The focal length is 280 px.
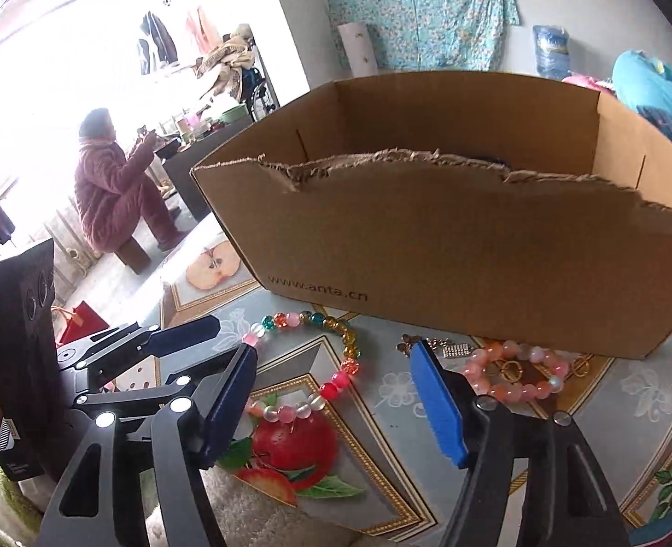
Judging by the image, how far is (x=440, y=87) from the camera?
0.24 metres

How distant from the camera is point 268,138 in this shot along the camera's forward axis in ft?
0.65

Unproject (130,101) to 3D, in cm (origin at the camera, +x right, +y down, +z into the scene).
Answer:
(-176.4, -149.6, 161.9)

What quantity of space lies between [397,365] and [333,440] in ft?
0.19

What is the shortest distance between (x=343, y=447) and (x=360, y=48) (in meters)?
2.17

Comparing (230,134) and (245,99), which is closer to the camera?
(230,134)

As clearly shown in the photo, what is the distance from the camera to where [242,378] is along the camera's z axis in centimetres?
9.8

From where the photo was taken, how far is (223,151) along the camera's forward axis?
163mm

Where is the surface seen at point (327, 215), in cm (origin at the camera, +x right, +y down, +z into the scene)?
(-0.4, -2.7, 12.8)

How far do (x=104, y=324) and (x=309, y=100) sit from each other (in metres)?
1.25

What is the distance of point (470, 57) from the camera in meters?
1.38

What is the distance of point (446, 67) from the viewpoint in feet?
5.00

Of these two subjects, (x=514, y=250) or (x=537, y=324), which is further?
(x=537, y=324)

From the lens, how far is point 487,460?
0.05 m

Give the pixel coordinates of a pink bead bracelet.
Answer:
[518,374]

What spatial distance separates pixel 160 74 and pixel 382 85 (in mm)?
2507

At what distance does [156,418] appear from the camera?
0.06 meters

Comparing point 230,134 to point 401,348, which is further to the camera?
point 230,134
